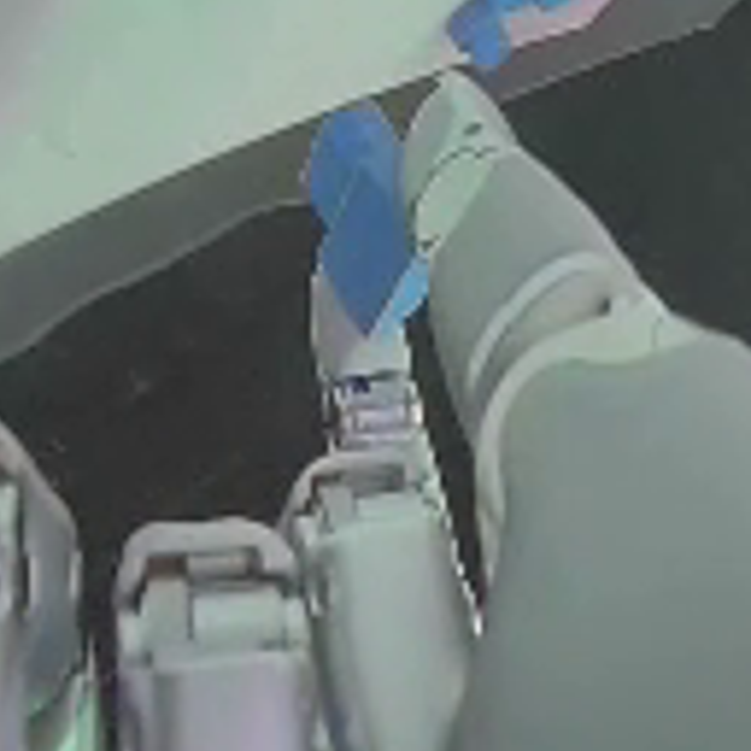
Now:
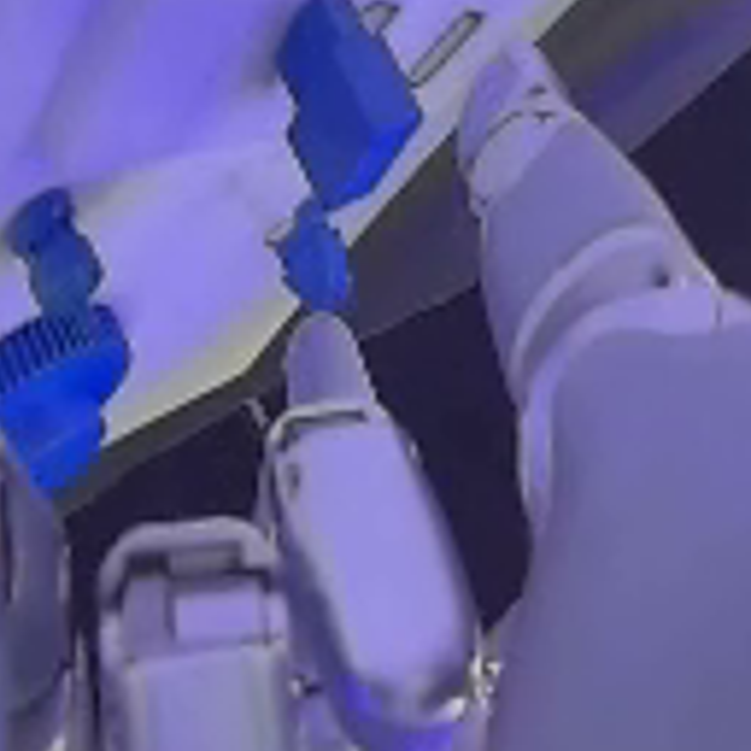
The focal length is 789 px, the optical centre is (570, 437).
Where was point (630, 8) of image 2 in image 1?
out of view
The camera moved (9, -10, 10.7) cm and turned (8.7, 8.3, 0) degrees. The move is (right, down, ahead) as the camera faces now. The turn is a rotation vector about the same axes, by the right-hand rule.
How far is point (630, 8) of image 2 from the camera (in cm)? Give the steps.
In image 1: out of view, so can't triangulate
Depth: about 29.0 cm
